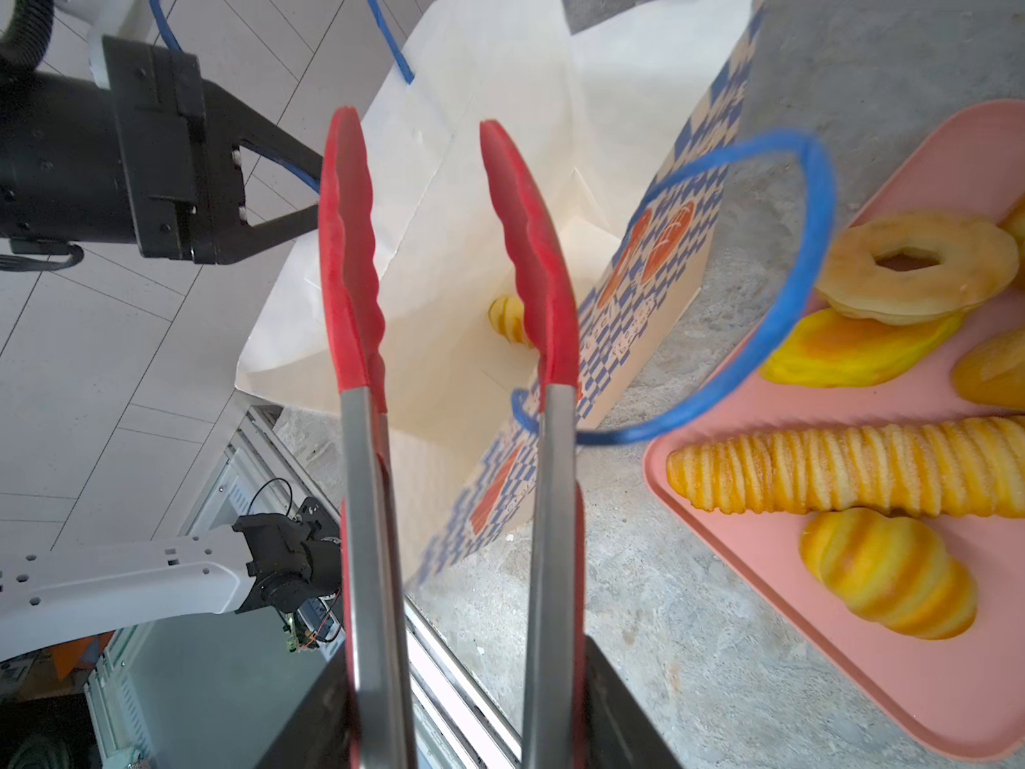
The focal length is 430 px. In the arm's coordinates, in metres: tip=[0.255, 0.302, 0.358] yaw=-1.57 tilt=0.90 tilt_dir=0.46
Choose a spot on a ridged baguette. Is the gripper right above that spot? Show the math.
Ridged baguette: at (885, 466)
Going straight down, the gripper lands at: (471, 655)
Offset right in the image ≈ 0.158 m
Offset up in the image ≈ 0.080 m
Image right, in the arm's axes = (cos(yaw), sin(yaw)) = (cos(-1.57), sin(-1.57)) = (0.001, -1.000)
Image up, in the arm's axes = (-sin(yaw), cos(yaw)) = (1.000, 0.001)
Move = offset right * image right + offset up * image up = 0.158 * (0.001, -1.000) + 0.080 * (1.000, 0.001) = (0.080, -0.158) m
New position = tip + move = (0.255, 0.302) + (0.080, -0.158) = (0.335, 0.144) m
Distance to move = sqrt(0.080^2 + (-0.158)^2) = 0.177 m
Lined up (within 0.02 m)? 0.177 >= 0.02, so no
